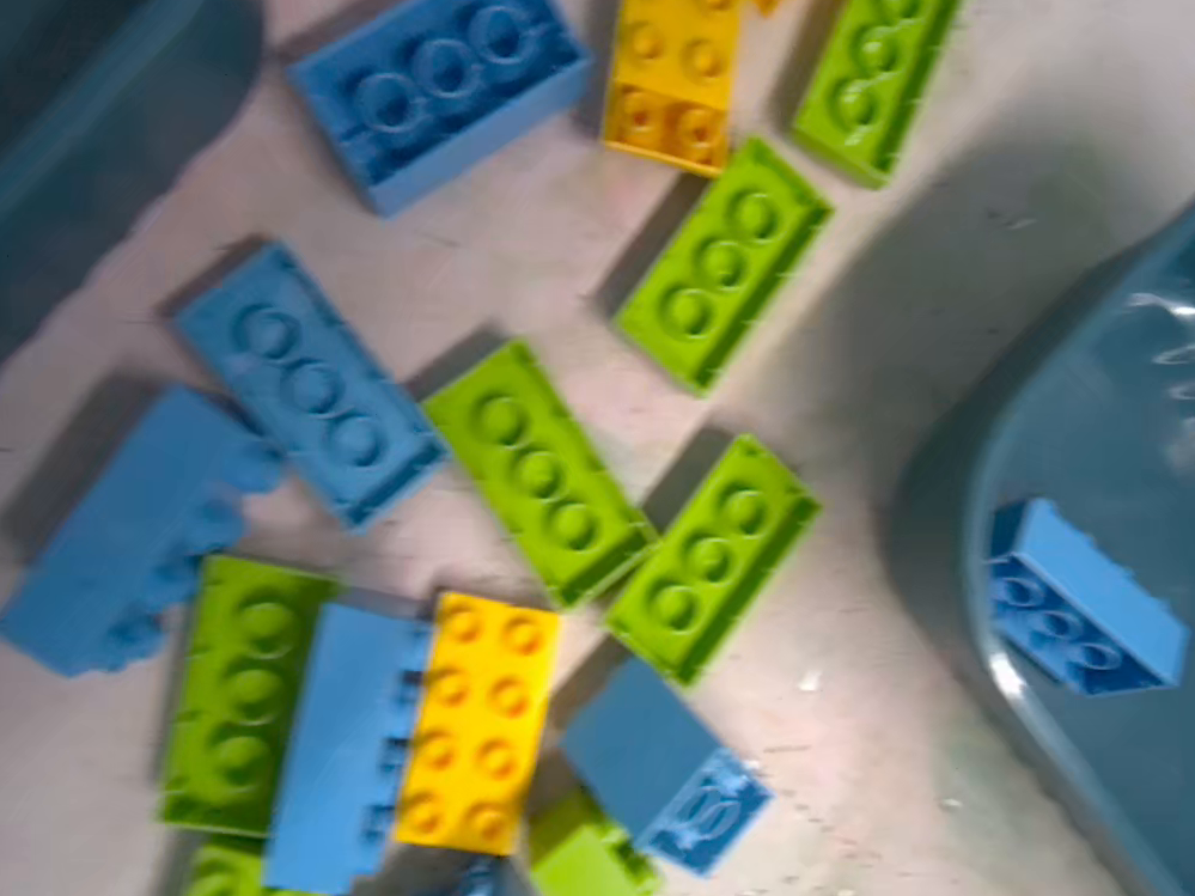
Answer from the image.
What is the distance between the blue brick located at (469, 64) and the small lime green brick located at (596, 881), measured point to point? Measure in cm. The actual distance between the blue brick located at (469, 64) and the small lime green brick located at (596, 881) is close to 19.2 centimetres.
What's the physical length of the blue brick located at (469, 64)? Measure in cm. The estimate for the length of the blue brick located at (469, 64) is 6.4 centimetres.
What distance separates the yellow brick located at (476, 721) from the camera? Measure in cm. The distance between the lens and the yellow brick located at (476, 721) is 21.7 centimetres.
